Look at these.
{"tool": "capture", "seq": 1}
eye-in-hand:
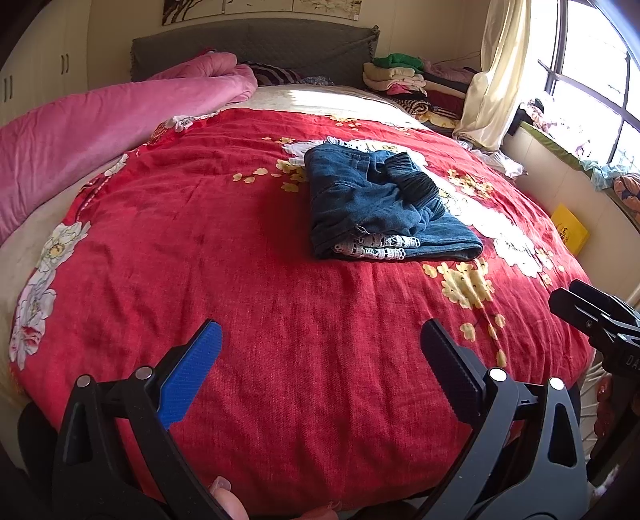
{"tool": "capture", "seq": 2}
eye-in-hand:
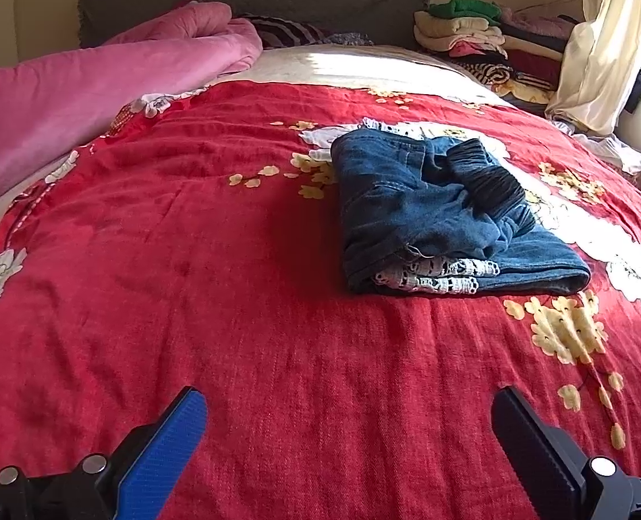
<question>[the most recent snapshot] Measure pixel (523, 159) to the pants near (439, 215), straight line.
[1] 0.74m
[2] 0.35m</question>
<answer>2</answer>
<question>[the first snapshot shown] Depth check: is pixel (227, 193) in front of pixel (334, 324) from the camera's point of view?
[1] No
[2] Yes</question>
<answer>1</answer>
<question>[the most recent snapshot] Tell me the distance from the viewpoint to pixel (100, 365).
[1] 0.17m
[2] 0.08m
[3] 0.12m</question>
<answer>1</answer>
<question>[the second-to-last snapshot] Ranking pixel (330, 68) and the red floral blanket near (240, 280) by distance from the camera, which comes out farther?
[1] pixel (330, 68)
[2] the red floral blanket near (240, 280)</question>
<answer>1</answer>
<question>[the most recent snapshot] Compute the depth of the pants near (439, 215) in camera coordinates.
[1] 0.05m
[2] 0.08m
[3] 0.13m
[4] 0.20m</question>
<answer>4</answer>
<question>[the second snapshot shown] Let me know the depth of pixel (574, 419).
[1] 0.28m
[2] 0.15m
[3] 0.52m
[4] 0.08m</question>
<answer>2</answer>
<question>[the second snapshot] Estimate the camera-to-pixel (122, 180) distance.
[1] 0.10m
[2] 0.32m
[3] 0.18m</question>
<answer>2</answer>
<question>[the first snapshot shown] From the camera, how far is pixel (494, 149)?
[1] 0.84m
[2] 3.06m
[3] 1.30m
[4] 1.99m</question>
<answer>3</answer>
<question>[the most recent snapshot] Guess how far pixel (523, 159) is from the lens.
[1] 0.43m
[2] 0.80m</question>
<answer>1</answer>
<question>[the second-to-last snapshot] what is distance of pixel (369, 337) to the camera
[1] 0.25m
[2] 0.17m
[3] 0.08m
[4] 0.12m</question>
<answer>2</answer>
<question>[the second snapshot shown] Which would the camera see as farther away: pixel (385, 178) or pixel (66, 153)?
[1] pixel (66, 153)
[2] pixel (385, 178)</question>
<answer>1</answer>
